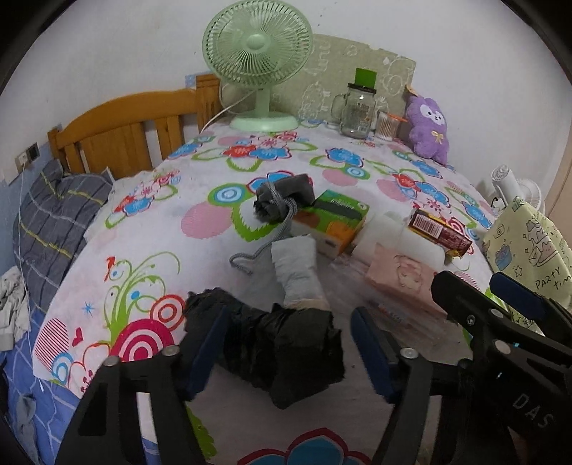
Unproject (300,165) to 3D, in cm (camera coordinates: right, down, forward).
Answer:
(1.8, -13.1, 32.4)

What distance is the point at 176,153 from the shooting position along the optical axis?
1.124 feet

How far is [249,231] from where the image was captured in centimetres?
20.9

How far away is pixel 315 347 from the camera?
85 millimetres

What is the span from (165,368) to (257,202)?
169mm

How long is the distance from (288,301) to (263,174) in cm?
20.0

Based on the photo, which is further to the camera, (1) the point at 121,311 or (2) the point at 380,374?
(1) the point at 121,311

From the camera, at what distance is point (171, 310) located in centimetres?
14.4

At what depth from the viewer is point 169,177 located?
27.3 centimetres

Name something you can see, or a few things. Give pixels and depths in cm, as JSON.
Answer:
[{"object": "flowered tablecloth", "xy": [200, 221], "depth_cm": 21.4}, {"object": "white soft packet", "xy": [296, 272], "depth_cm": 15.9}, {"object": "grey rolled cloth", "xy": [282, 200], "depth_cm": 19.7}, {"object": "pink tissue pack", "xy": [397, 282], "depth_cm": 14.1}]

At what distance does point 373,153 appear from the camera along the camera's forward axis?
411 millimetres

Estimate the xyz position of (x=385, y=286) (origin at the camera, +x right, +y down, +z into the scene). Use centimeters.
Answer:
(6.7, 2.5, 14.1)

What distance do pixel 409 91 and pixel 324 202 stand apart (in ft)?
1.882

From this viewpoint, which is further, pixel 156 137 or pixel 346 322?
pixel 156 137

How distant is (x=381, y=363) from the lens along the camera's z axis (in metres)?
0.071

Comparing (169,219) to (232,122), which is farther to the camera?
(232,122)

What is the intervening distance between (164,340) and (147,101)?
73.7 cm

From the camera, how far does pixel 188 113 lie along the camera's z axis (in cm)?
54.5
